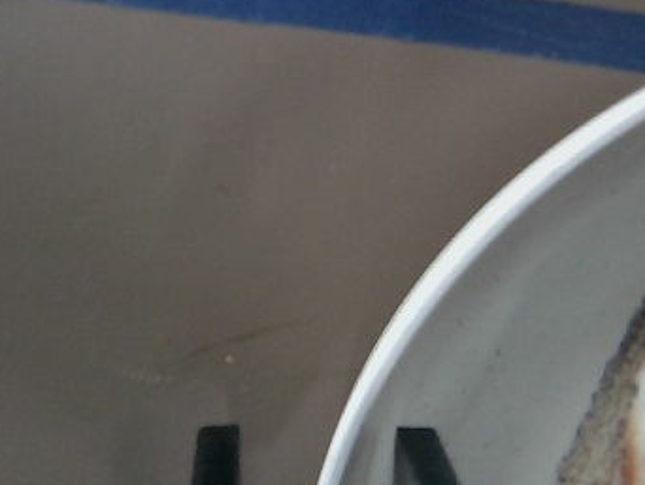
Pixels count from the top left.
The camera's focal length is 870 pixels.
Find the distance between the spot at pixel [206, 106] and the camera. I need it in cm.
About 14.3 cm
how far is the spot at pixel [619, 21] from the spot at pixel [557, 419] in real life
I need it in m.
About 0.074 m
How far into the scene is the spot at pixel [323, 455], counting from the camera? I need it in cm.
About 17.4 cm
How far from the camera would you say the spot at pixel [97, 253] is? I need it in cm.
About 15.0 cm
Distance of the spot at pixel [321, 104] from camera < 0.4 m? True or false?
True
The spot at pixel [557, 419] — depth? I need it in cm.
About 17.2 cm
